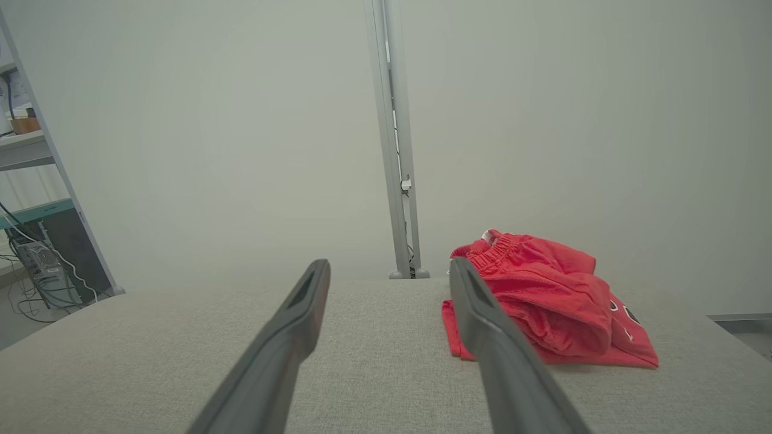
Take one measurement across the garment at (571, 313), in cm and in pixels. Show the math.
True size: about 16.9 cm
Edge pixels: (500, 232), (617, 364)
Size in pixels = sqrt((617 - 500)^2 + (364 - 232)^2) = 176 px
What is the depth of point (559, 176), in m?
0.698
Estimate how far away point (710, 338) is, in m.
0.309
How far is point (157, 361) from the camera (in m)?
0.360
